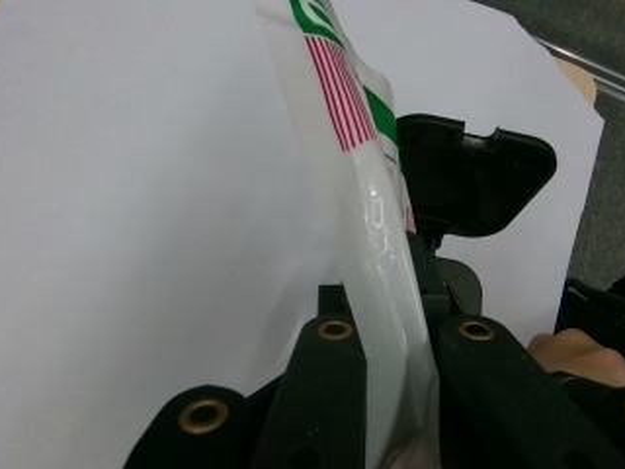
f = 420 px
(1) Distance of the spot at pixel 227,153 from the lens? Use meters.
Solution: Looks like 0.331 m.
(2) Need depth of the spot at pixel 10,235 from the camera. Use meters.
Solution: That's 0.308 m.
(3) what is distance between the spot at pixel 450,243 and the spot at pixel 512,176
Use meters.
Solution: I get 0.145 m.
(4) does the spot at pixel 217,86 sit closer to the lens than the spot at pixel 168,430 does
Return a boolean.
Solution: false
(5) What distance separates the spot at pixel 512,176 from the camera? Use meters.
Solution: I'd say 0.171 m.
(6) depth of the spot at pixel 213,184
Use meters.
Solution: I'd estimate 0.322 m.
